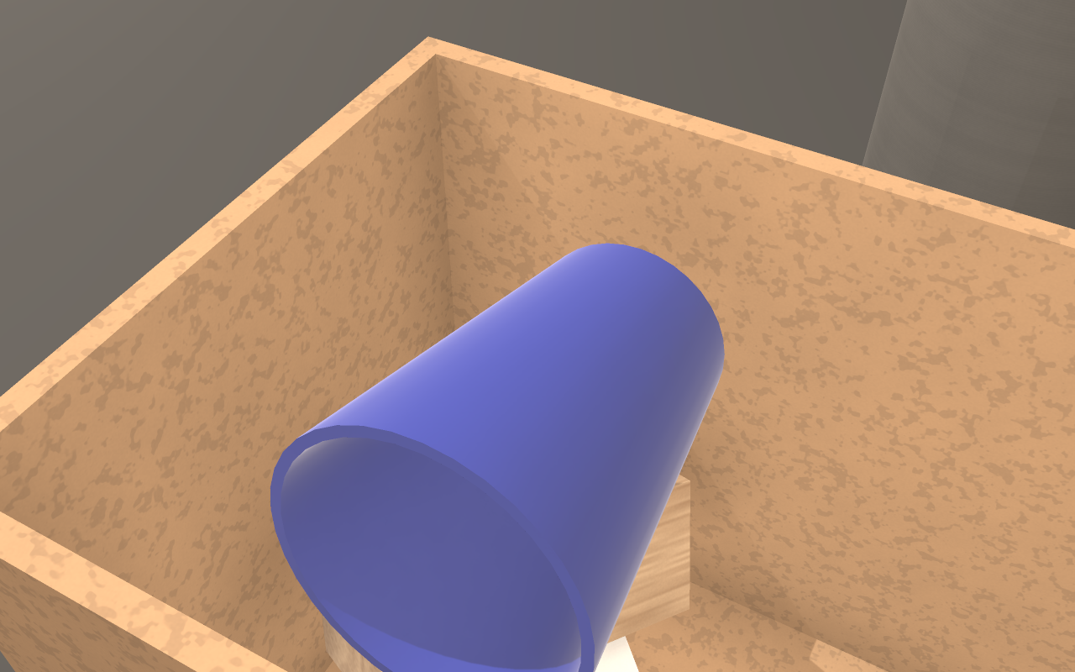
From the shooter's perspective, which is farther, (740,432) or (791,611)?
(791,611)

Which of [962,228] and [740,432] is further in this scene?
[740,432]

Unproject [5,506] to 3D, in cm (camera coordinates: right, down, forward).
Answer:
(-11.6, 3.7, 23.4)

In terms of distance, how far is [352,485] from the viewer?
26.6 centimetres

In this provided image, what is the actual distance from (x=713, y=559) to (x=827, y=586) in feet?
0.153

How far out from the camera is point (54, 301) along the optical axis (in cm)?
56.9

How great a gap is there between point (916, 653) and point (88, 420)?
0.309 m

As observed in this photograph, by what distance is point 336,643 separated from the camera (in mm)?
346

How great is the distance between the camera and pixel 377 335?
1.183 ft

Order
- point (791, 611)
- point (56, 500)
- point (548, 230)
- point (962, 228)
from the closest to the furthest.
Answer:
1. point (56, 500)
2. point (962, 228)
3. point (548, 230)
4. point (791, 611)

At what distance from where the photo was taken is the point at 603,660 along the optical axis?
14.18 inches

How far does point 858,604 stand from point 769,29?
1.603ft

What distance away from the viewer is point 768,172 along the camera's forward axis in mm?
298

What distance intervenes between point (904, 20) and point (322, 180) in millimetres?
189

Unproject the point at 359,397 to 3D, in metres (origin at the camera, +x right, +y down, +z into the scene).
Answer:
(-0.039, 0.014, 0.236)

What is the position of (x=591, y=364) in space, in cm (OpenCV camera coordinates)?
(1.2, 0.7, 24.4)

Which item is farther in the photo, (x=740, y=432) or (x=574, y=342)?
(x=740, y=432)

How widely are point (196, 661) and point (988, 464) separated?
24.2cm

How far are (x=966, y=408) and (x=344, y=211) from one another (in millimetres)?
192

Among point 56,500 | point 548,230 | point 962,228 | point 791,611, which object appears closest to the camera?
point 56,500

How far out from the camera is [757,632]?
1.421 ft

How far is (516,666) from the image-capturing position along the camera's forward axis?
25.6cm

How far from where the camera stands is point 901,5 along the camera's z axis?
79.5 cm
